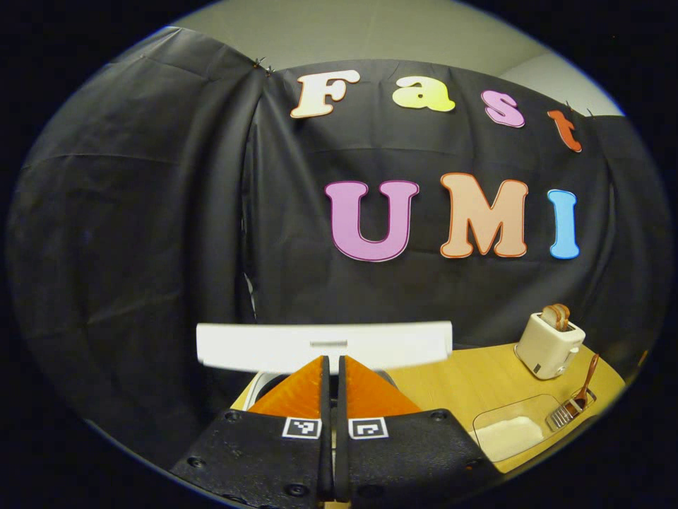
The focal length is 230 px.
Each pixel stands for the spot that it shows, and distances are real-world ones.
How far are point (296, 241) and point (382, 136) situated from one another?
0.474 meters

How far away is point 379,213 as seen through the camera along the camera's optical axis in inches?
26.13

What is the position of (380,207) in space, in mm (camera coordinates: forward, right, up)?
(660, 125, 161)

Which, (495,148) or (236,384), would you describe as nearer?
(495,148)

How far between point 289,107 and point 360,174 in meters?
0.437

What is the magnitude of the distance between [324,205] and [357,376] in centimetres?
64.6

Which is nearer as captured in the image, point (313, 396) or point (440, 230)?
point (313, 396)

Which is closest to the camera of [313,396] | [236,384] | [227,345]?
[313,396]

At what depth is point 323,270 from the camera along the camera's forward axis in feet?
2.331

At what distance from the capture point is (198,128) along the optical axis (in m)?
0.446

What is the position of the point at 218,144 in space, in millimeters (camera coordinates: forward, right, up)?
(543, -366, 385)

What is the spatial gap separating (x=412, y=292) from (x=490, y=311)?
29.9 centimetres

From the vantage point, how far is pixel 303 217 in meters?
0.700

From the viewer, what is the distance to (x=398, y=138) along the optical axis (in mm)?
606

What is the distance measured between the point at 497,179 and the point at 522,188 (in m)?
0.105

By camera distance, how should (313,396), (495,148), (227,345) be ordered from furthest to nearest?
(495,148), (227,345), (313,396)

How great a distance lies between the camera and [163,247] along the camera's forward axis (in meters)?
0.415

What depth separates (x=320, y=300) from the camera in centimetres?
71.4

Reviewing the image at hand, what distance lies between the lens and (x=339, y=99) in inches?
24.88

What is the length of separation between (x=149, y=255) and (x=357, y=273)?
0.580 metres

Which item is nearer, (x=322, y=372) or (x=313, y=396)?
(x=313, y=396)

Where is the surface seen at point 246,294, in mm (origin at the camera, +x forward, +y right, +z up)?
(692, -308, -149)

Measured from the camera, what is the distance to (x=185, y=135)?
41.2 centimetres
